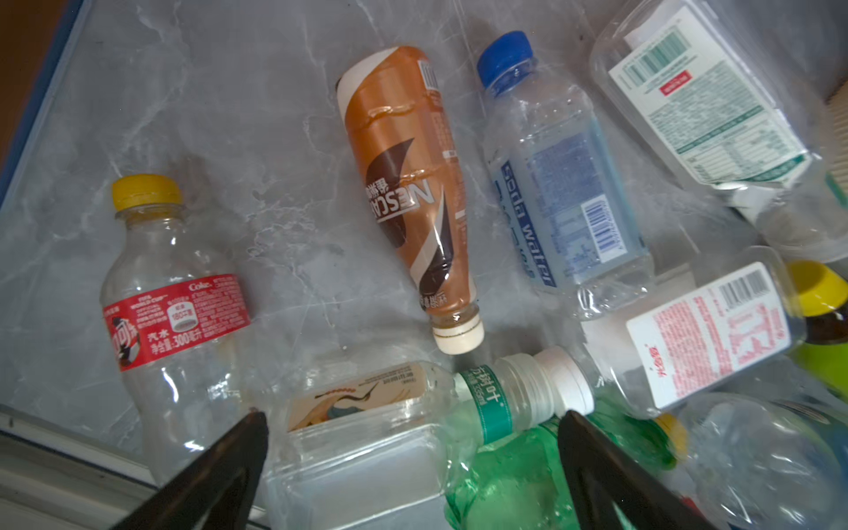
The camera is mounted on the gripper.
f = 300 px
- If the arm slides the pink-labelled bottle at <172, 300> to the left in the image, does that move it away from or toward the blue-labelled bottle at <587, 260>?
= away from
- Taking the top-left corner as the origin, which would have the maximum y pixel coordinate, the pink-labelled bottle at <172, 300> or the blue cap at <510, 50>?
= the pink-labelled bottle
- If the robot grabbed the blue cap at <510, 50> when it meant to grab the pink-labelled bottle at <172, 300>, did it err to the left or right?
= right
- If your eyes travel up the frame, which of the blue-labelled bottle at <587, 260> or the blue cap at <510, 50> is the final one they meet?
= the blue cap
- Hand placement for shoving the blue-labelled bottle at <587, 260> away from the gripper: left or right side of it, from the camera's view?
= left
- Coming at the blue cap at <510, 50> from the side nearest the gripper: is that from the left or right in the image?
= left
